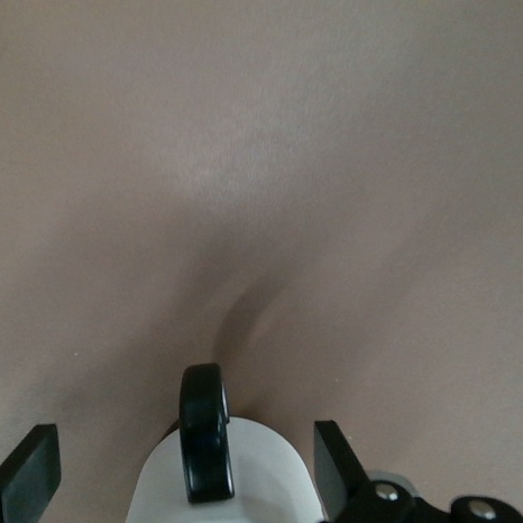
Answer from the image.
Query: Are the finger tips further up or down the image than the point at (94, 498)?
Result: The finger tips are further up in the image.
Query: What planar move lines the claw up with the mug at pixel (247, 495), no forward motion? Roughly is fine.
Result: Correction is 0.02 metres right and 0.02 metres down.
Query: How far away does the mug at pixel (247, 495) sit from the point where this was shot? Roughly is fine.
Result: I'd estimate 0.16 metres.
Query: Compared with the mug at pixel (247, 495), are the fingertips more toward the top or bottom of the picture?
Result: The fingertips are closer to the top edge than the mug at pixel (247, 495).
